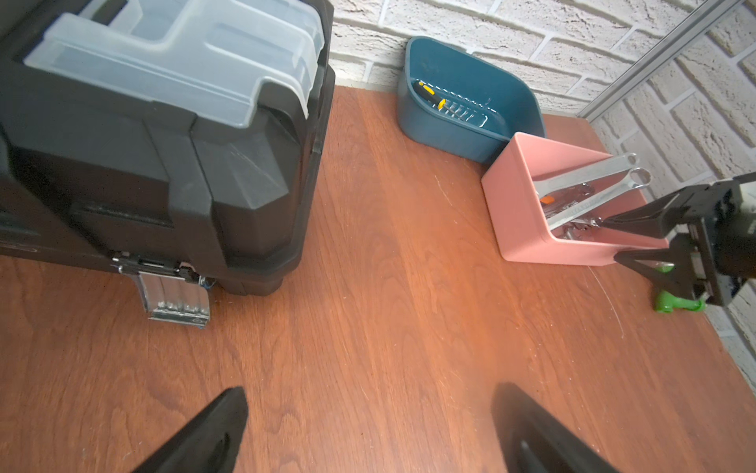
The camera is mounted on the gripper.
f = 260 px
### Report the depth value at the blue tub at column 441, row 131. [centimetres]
about 38.6 cm

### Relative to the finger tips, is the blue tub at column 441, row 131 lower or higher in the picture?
higher

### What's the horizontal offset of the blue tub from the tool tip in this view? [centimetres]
right: 9.9 cm

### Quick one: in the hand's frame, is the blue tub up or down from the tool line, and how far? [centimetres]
up: 4.5 cm

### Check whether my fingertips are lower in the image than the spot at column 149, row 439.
no

